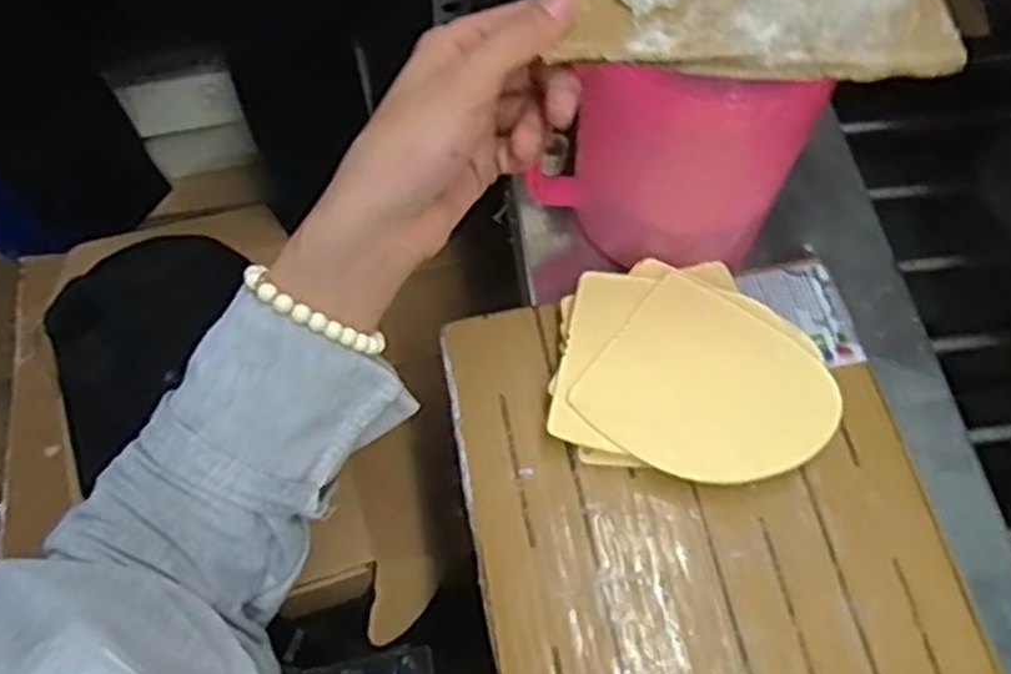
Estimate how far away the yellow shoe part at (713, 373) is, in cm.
47.6
